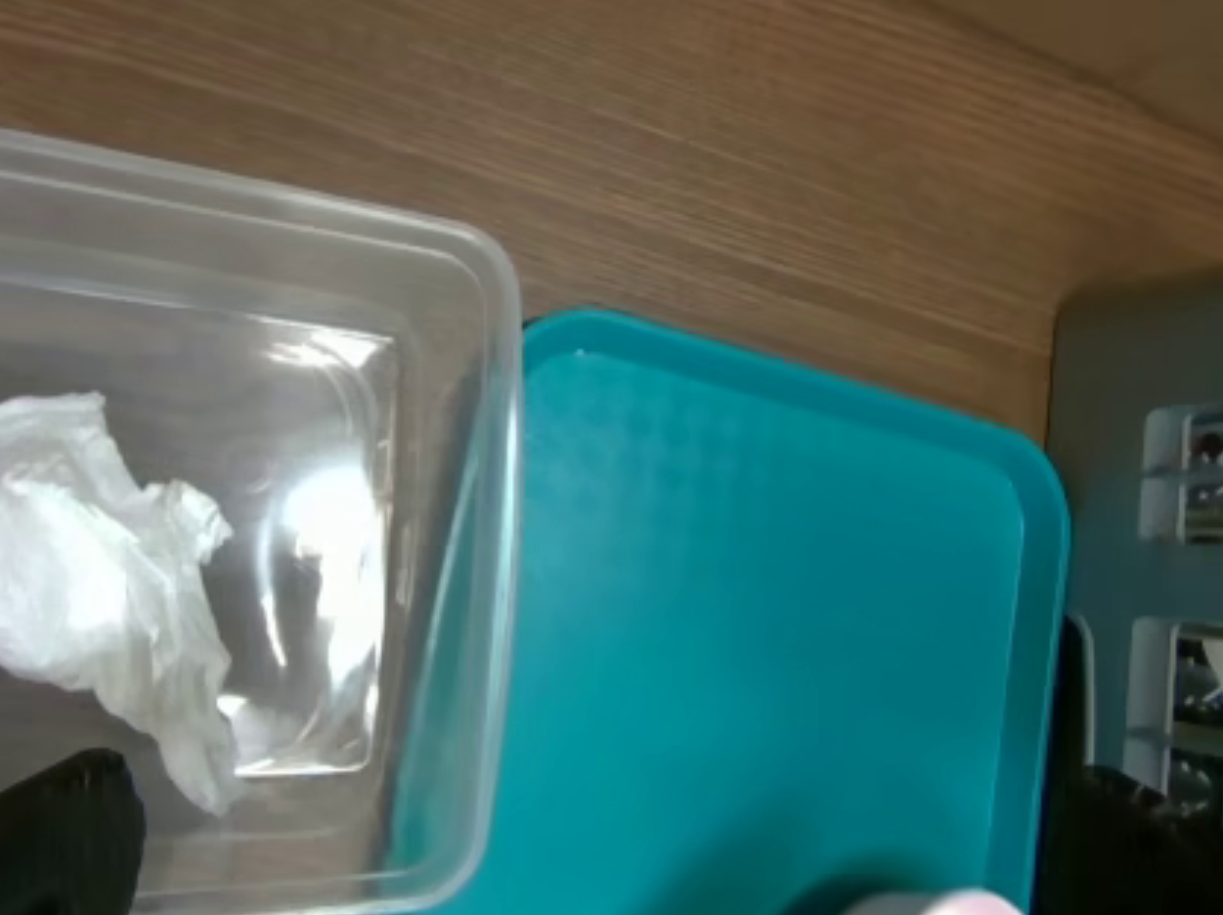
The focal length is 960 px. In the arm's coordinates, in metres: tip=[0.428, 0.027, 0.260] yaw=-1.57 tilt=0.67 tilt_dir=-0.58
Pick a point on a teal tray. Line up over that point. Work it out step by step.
Teal tray: pixel (793, 567)
Where the gripper would land: (299, 622)
Gap right in the image ≈ 0.207 m
Gap up in the image ≈ 0.020 m
Image right, in the arm's axes = (cos(yaw), sin(yaw)) = (cos(-1.57), sin(-1.57)) = (0.001, -1.000)
Image up, in the arm's axes = (-sin(yaw), cos(yaw)) = (1.000, 0.001)
Move = gap right · image right + gap up · image up = 0.207 · (0.001, -1.000) + 0.020 · (1.000, 0.001) = (0.020, -0.207) m
Target = tip + move = (0.428, 0.027) + (0.020, -0.207) = (0.448, -0.180) m
Length of the move = √(0.020² + (-0.207)²) = 0.208 m
Lined up before moving (within 0.02 m)? 0.208 ≥ 0.02, so no
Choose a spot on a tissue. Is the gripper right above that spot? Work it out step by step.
Tissue: pixel (39, 552)
Where the gripper would land: (299, 622)
Gap right in the image ≈ -0.076 m
Gap up in the image ≈ 0.024 m
Image right, in the arm's axes = (cos(yaw), sin(yaw)) = (cos(-1.57), sin(-1.57)) = (0.001, -1.000)
Image up, in the arm's axes = (-sin(yaw), cos(yaw)) = (1.000, 0.001)
Move = gap right · image right + gap up · image up = -0.076 · (0.001, -1.000) + 0.024 · (1.000, 0.001) = (0.024, 0.076) m
Target = tip + move = (0.428, 0.027) + (0.024, 0.076) = (0.452, 0.103) m
Length of the move = √(0.024² + 0.076²) = 0.080 m
Lined up (within 0.02 m)? 0.080 ≥ 0.02, so no
